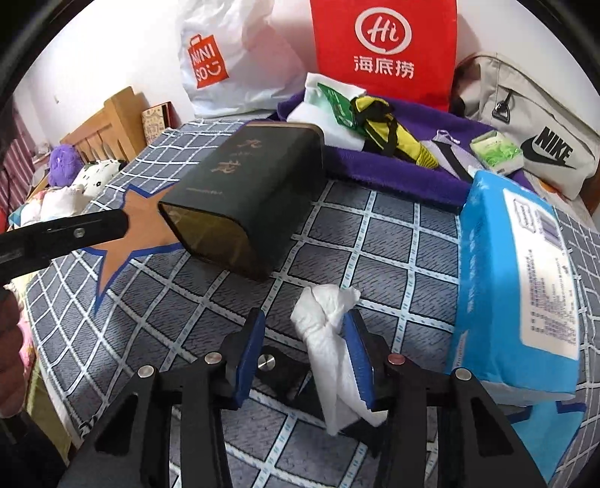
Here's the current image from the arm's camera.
The range from the camera to the spot at pixel (141, 99) is 547 mm.
Of the spot at pixel (333, 95) and the spot at pixel (420, 192), the one nearer the lens is the spot at pixel (420, 192).
In this image, the depth of the spot at pixel (235, 269) is roughly 160 mm.
